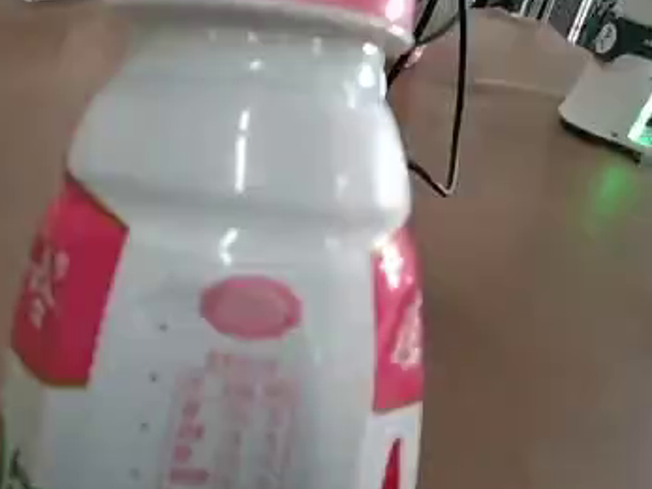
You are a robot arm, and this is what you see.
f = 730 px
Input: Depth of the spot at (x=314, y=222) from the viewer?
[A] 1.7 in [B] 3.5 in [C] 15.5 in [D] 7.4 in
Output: B
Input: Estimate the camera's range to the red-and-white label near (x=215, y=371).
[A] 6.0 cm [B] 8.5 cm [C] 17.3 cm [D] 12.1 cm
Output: B
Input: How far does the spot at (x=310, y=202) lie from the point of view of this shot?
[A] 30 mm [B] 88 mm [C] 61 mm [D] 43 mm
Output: B
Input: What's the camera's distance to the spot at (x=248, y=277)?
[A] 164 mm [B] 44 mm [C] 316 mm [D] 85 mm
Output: D
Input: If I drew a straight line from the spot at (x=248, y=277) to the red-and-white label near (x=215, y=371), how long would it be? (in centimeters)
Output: 1.2 cm
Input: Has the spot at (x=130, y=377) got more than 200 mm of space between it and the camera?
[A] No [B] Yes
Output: A
